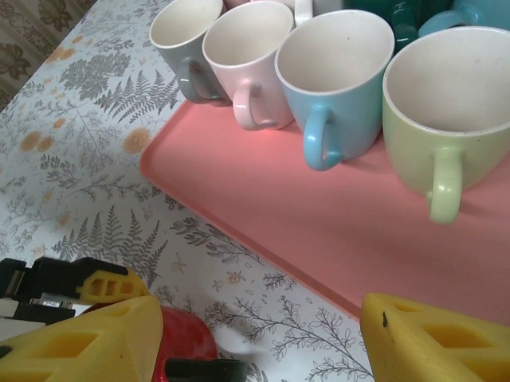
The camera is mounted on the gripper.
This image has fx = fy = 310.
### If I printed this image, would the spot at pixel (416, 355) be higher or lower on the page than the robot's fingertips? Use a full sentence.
The spot at pixel (416, 355) is lower in the image.

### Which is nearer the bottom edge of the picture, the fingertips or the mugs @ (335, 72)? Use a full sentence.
The fingertips are nearer the bottom of the picture than the mugs @ (335, 72).

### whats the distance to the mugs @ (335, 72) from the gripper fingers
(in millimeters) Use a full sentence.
The separation between the fingertips and the mugs @ (335, 72) measures 225 mm.

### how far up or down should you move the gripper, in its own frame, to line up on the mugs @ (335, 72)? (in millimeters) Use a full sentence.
The up/down offset of the mugs @ (335, 72) from the tool axis, in the tool frame, is 52 mm up.

